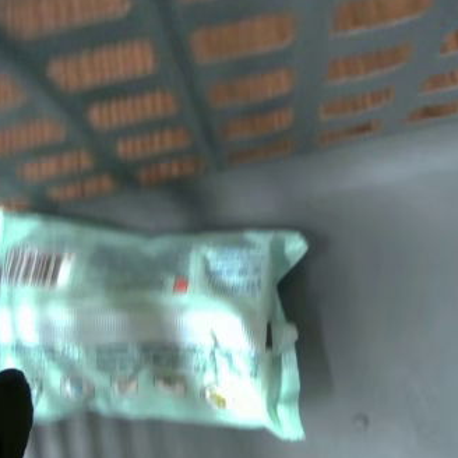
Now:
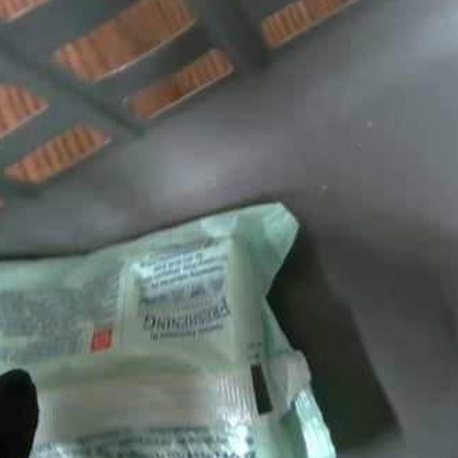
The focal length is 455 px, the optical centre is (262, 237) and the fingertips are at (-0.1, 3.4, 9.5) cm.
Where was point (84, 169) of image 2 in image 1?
[173, 182]
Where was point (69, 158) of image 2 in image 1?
[171, 174]
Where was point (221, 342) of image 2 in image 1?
[254, 304]
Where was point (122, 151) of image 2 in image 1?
[204, 177]
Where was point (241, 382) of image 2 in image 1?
[259, 329]
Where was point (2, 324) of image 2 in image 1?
[104, 265]
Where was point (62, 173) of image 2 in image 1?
[160, 181]
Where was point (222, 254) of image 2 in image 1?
[261, 255]
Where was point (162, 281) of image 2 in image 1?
[221, 262]
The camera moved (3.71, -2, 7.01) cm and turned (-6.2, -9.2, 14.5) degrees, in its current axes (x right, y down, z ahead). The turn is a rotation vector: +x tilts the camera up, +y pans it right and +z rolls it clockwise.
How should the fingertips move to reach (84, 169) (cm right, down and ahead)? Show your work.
In image 1: (173, 182)
Lens distortion: small
Corrected for the turn = (173, 182) rotated by (6.2, 9.2, -14.5) degrees = (229, 148)
Disparity in x = 229 − 84 = 145 px
Pixels from centre = 229 − 262 = -33 px
Depth = (focal length × move right − pixels from centre × move ahead) ÷ disparity = (455 × 3.71 − (-33) × 7.01) ÷ 145 = (1688.05 − (-231.33)) ÷ 145 = 1919.38 ÷ 145 = 13.2 cm
Right of the camera = (x − centre x) × depth ÷ focal length = (84 − 262) × 13.2 ÷ 455 = -5.2 cm
Down from the camera = (y − centre y) × depth ÷ focal length = (169 − 237) × 13.2 ÷ 455 = -2.0 cm
From the fingertips = (right, down, depth) − fingertips = (-5.2, -2.0, 13.2) − (-0.1, 3.4, 9.5) = (-5.1, -5.4, 3.7) cm
Between the fingers? no
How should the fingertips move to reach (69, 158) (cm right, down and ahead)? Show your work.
In image 1: (171, 174)
Lens distortion: small
Corrected for the turn = (171, 174) rotated by (6.2, 9.2, -14.5) degrees = (225, 141)
Disparity in x = 225 − 69 = 156 px
Pixels from centre = 225 − 262 = -37 px
Depth = (focal length × move right − pixels from centre × move ahead) ÷ disparity = (455 × 3.71 − (-37) × 7.01) ÷ 156 = (1688.05 − (-259.37)) ÷ 156 = 1947.42 ÷ 156 = 12.5 cm
Right of the camera = (x − centre x) × depth ÷ focal length = (69 − 262) × 12.5 ÷ 455 = -5.3 cm
Down from the camera = (y − centre y) × depth ÷ focal length = (158 − 237) × 12.5 ÷ 455 = -2.2 cm
From the fingertips = (right, down, depth) − fingertips = (-5.3, -2.2, 12.5) − (-0.1, 3.4, 9.5) = (-5.2, -5.6, 3.0) cm
Between the fingers? no
